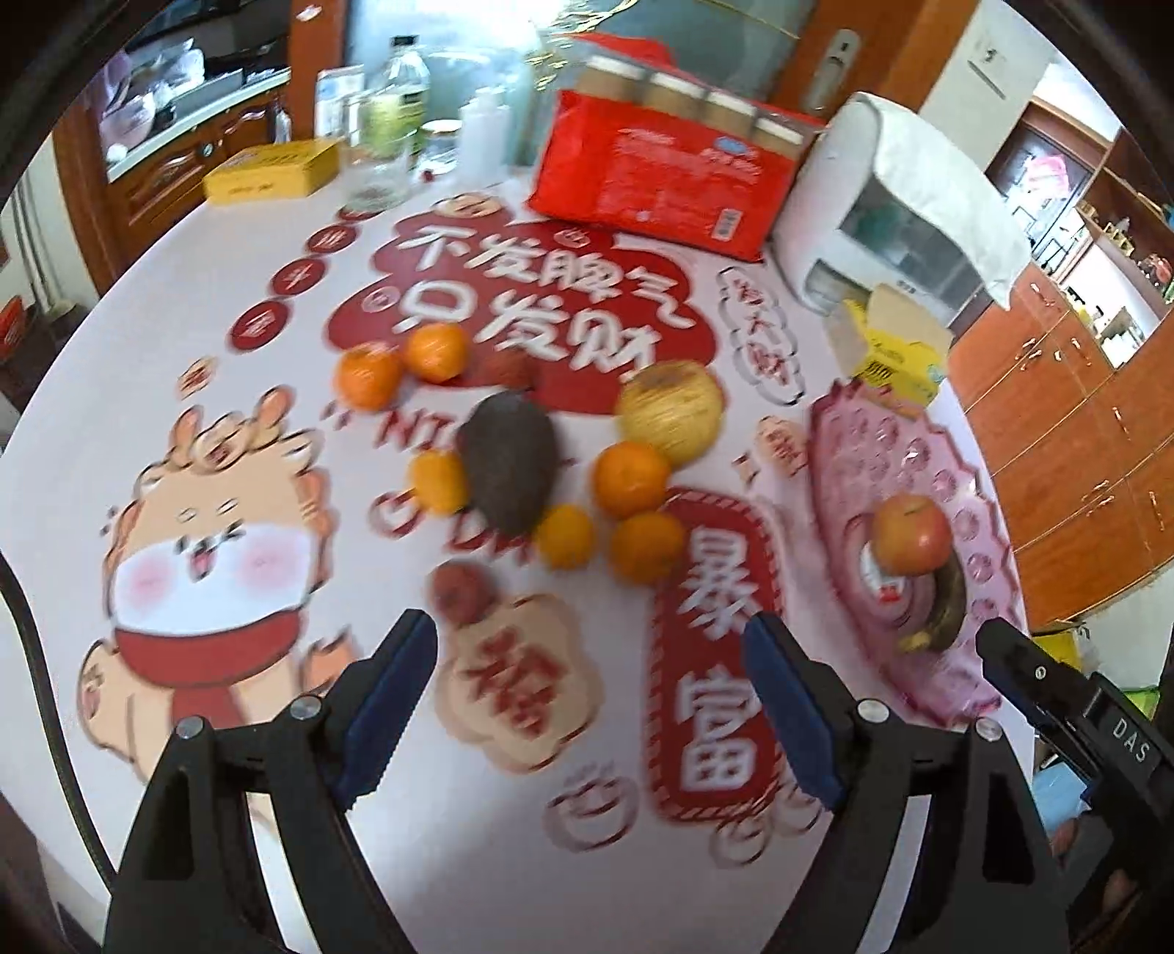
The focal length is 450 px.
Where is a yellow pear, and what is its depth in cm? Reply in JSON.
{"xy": [668, 412], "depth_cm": 25.4}
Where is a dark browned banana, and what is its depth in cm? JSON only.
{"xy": [947, 602], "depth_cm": 25.9}
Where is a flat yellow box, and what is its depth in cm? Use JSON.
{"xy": [272, 173], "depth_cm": 33.9}
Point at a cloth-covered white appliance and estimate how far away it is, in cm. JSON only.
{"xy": [881, 199], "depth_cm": 32.3}
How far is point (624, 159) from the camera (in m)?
0.359
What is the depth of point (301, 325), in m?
0.285
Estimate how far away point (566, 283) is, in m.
0.372
